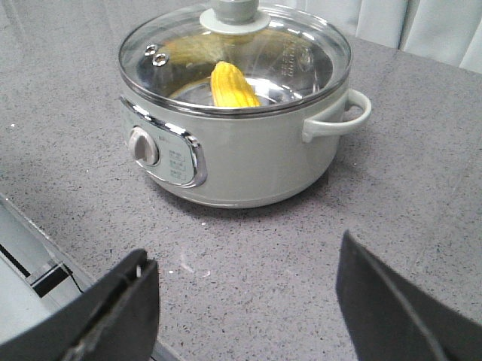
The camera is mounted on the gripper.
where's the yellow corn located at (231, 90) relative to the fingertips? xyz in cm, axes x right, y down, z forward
(-1.1, -12.3, 29.8)
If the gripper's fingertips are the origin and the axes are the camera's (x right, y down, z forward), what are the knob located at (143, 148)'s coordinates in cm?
(-9.4, -5.4, 23.8)
